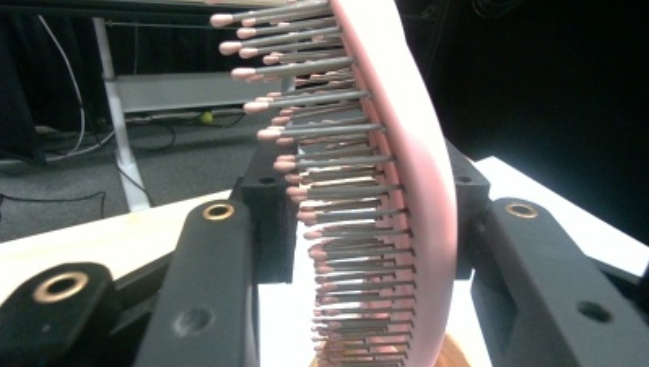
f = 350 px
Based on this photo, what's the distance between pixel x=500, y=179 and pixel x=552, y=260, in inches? 17.5 inches.
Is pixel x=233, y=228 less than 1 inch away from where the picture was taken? No.
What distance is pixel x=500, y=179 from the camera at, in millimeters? 464 millimeters.
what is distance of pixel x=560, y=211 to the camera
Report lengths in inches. 16.4 inches.
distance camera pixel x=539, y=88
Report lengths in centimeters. 109.0 centimeters.
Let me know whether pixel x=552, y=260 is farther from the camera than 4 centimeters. Yes.
